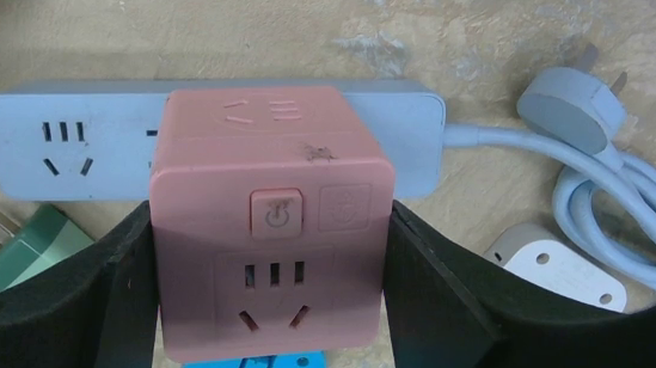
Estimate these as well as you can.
Is a rightward move in the image the correct choice for getting from the pink socket cube at pixel x=271, y=176 to the white power strip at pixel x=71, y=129? -> No.
If a function returns true when its first argument is nearer the camera, does `check(the plug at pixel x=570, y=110, the pink socket cube at pixel x=271, y=176)` return true? -> No.
Rotating the image by a full turn, which half holds the white power strip, left or right? -> Left.
Pushing the plug away from the pink socket cube at pixel x=271, y=176: right or left, camera view? -> Right.
Which would a lidar pulse from the camera bounce back from later: the pink socket cube at pixel x=271, y=176 or the plug? -> The plug.
With pixel rows counted downward from the top edge, which has the larger row number, the pink socket cube at pixel x=271, y=176 or the plug? -> The pink socket cube.
